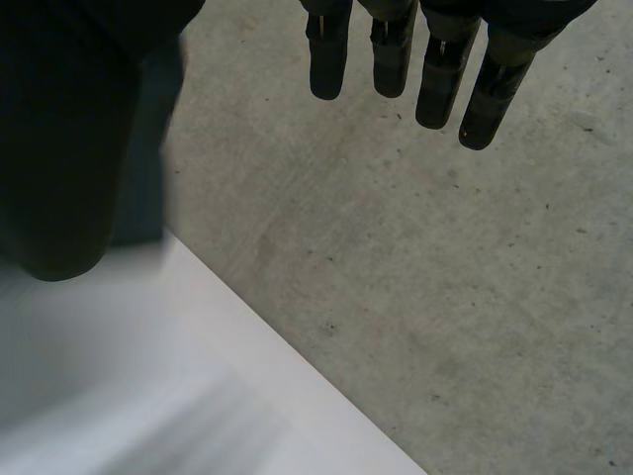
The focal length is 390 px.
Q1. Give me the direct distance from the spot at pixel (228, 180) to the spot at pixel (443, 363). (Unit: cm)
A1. Approx. 49 cm

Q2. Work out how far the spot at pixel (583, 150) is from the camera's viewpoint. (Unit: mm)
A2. Approx. 562 mm

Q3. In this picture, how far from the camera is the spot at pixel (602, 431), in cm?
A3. Approx. 56 cm

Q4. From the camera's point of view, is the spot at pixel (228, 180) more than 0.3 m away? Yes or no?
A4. Yes

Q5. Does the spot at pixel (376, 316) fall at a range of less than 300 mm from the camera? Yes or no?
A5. No

